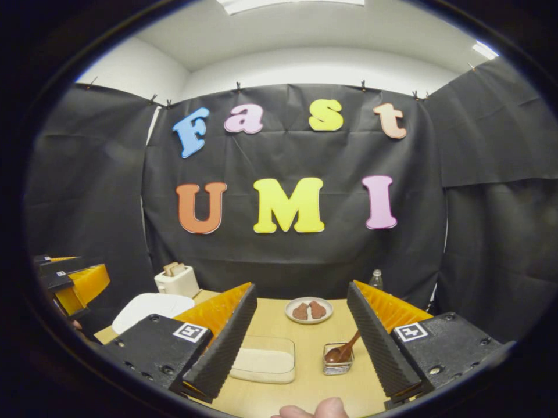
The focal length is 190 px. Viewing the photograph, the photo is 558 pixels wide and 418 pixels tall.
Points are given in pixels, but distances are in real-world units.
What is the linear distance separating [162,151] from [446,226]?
1.747m

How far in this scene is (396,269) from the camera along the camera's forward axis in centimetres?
79.7

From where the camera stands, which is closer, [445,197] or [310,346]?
[310,346]

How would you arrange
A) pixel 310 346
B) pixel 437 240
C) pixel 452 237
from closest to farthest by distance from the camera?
1. pixel 310 346
2. pixel 452 237
3. pixel 437 240

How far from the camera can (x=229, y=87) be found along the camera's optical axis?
3.305 feet

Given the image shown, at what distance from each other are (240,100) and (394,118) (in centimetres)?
97.0

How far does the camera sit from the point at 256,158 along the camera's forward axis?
3.103 ft

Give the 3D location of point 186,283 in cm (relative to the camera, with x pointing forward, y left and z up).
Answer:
(74.6, 45.1, -39.4)

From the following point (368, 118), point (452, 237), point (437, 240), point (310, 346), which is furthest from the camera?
point (368, 118)

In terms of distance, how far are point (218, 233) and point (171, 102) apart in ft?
3.758

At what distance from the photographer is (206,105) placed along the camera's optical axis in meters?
0.962

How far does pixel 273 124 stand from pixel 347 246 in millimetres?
836

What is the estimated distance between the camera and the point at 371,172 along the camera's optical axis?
87.4cm

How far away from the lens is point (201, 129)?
0.957 meters

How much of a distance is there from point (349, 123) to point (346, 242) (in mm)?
750

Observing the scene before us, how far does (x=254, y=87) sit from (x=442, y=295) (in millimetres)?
1844

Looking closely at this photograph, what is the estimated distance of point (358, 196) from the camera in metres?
0.874

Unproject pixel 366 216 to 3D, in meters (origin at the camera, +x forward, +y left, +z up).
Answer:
(0.852, -0.432, -0.043)

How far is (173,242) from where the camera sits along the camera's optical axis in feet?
3.060

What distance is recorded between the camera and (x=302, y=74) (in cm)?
100.2

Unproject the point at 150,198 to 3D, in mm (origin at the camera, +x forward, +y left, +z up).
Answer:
(908, 761, 75)
